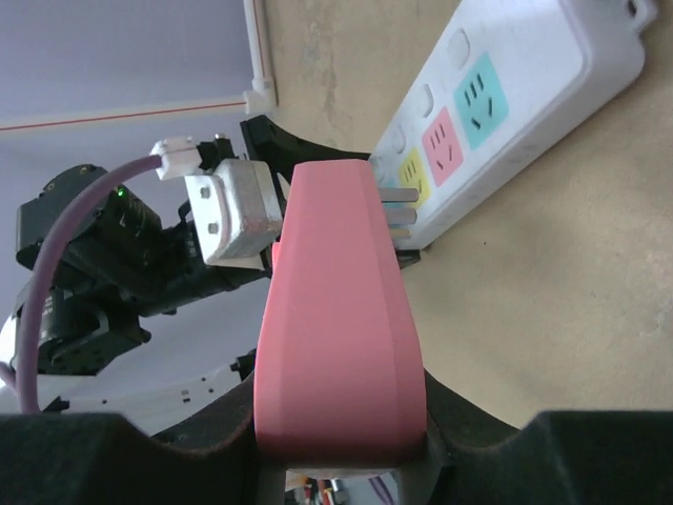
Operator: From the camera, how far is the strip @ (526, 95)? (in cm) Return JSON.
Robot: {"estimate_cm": 18.8}
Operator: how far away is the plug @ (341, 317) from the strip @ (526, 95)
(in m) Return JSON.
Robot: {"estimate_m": 0.144}
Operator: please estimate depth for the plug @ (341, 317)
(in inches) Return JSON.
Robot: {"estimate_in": 3.8}
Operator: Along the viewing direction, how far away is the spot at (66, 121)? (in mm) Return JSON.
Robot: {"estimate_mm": 606}
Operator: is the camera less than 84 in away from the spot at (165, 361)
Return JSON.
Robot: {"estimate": true}
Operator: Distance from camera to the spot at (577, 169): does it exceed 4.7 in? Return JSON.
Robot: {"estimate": true}
